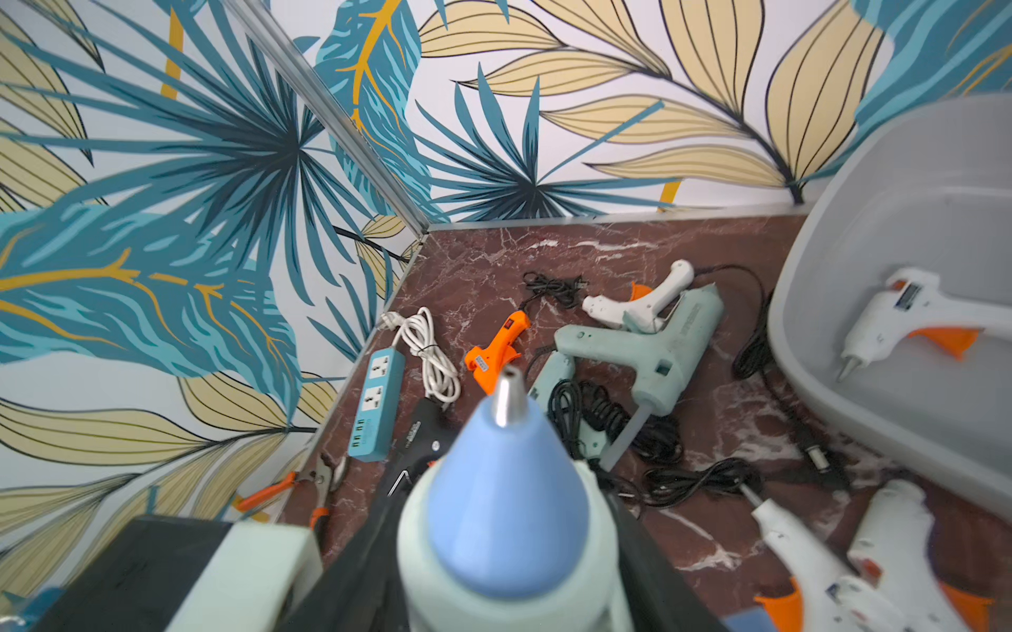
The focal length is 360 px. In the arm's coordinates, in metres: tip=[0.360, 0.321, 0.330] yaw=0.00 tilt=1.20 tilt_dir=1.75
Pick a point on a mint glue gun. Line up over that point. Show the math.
Mint glue gun: at (662, 354)
Where the gripper would land: (499, 513)
Offset right in the image ≈ 0.066 m
Offset up in the image ≈ 0.176 m
Image right, in the arm's axes = (cos(yaw), sin(yaw)) = (cos(0.00), sin(0.00)) = (1.000, 0.000)
Image up, in the arm's axes = (-sin(yaw), cos(yaw)) = (0.000, 1.000)
Move = offset right · image right + offset up · image up = 0.066 · (1.000, 0.000) + 0.176 · (0.000, 1.000) = (0.066, 0.176) m
Goal = tip + move = (0.360, 0.321) + (0.066, 0.176) = (0.426, 0.497) m
Length of the move = √(0.066² + 0.176²) = 0.188 m
Lined up before the move (within 0.02 m)? 0.188 ≥ 0.02, so no
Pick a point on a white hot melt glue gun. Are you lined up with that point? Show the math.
White hot melt glue gun: at (908, 310)
Where the gripper would land: (499, 513)
Offset right in the image ≈ 0.270 m
Offset up in the image ≈ 0.181 m
Image right, in the arm's axes = (cos(yaw), sin(yaw)) = (cos(0.00), sin(0.00)) = (1.000, 0.000)
Image up, in the arm's axes = (-sin(yaw), cos(yaw)) = (0.000, 1.000)
Move = offset right · image right + offset up · image up = 0.270 · (1.000, 0.000) + 0.181 · (0.000, 1.000) = (0.270, 0.181) m
Goal = tip + move = (0.360, 0.321) + (0.270, 0.181) = (0.630, 0.502) m
Length of the move = √(0.270² + 0.181²) = 0.325 m
Lined up (within 0.02 m)? 0.325 ≥ 0.02, so no
